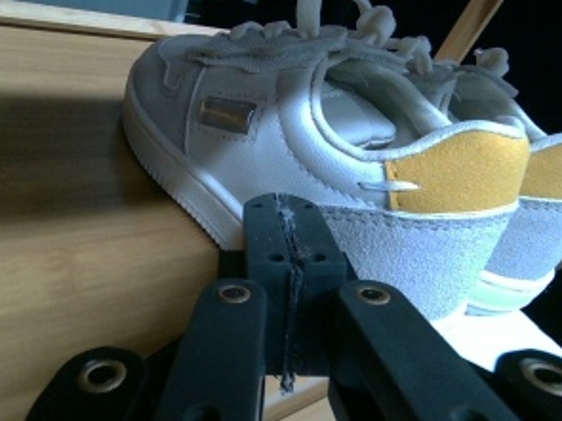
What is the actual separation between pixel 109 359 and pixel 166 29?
237mm

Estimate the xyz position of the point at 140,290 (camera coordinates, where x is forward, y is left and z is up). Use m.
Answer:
(0.119, 0.042, -0.024)

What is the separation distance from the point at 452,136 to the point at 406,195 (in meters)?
0.017

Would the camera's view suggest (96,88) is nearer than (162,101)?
No

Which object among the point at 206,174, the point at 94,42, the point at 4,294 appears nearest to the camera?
the point at 4,294

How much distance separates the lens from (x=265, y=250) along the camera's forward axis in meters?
0.082

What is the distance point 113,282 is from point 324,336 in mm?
68

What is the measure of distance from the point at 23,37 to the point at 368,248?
0.193 m

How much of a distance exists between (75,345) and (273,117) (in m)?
0.078

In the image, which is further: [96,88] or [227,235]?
[96,88]

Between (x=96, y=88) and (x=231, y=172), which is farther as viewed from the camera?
(x=96, y=88)

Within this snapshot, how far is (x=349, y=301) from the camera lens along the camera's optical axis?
0.069 m

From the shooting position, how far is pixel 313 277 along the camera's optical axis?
0.077m

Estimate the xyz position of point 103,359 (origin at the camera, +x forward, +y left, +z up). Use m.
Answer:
(0.059, 0.026, -0.022)

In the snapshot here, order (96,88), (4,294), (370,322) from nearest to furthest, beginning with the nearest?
1. (370,322)
2. (4,294)
3. (96,88)

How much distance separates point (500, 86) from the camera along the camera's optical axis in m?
0.174

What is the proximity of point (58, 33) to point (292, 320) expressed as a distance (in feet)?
0.678

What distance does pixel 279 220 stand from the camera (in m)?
0.094

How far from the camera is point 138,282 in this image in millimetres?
120

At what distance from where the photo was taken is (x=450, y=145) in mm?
101

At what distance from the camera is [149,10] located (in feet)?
5.430

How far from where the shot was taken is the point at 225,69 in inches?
5.02

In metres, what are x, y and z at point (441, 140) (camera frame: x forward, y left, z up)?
(0.100, -0.037, 0.017)
